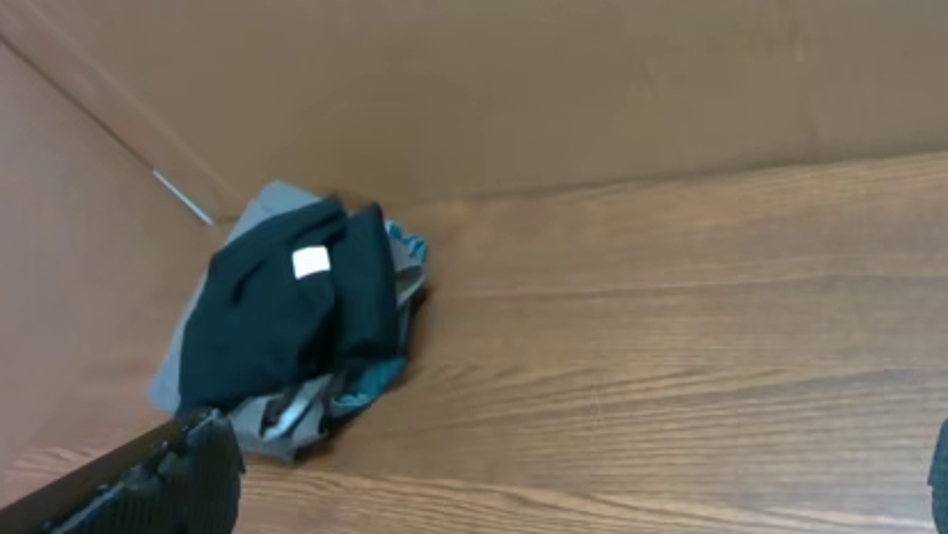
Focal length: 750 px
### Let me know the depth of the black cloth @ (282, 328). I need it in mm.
708

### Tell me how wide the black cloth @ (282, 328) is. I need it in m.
0.219

